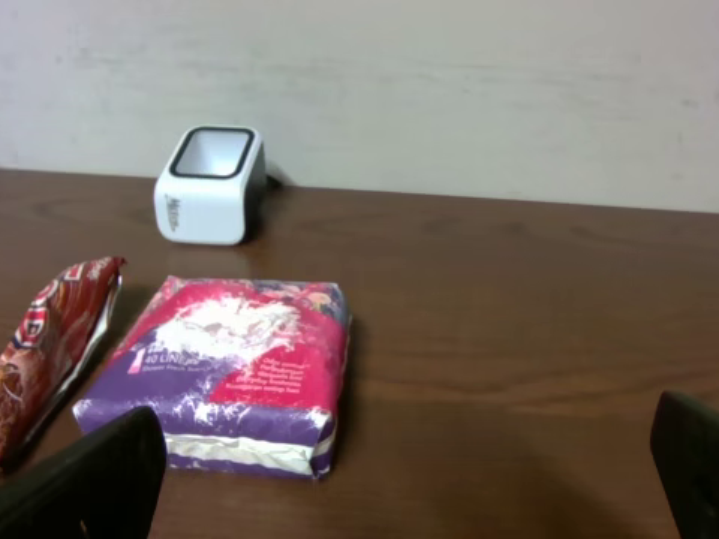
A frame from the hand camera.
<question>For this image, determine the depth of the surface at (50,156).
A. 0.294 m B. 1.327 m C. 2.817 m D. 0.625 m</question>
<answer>D</answer>
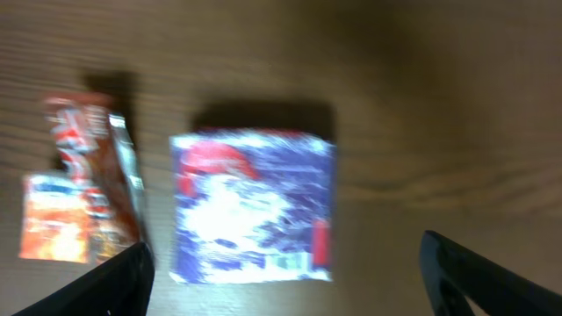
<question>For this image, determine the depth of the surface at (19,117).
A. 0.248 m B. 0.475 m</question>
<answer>A</answer>
